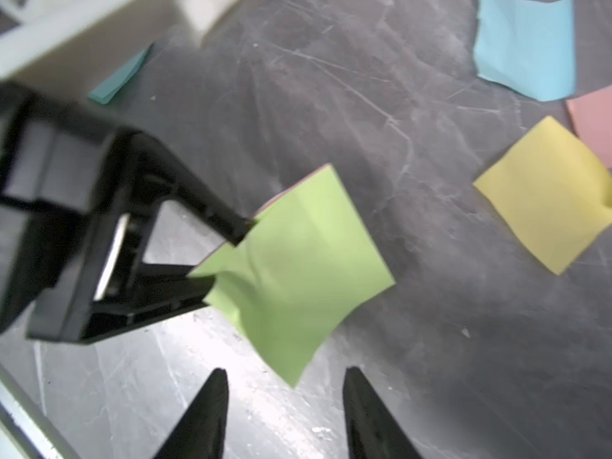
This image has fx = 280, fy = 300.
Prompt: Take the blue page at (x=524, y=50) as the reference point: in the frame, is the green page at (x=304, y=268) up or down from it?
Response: down

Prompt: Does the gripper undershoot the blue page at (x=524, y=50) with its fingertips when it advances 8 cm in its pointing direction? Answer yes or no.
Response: yes

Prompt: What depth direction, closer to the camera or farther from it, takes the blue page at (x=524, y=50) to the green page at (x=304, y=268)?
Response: closer

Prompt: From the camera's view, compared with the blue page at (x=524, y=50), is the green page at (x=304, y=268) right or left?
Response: left

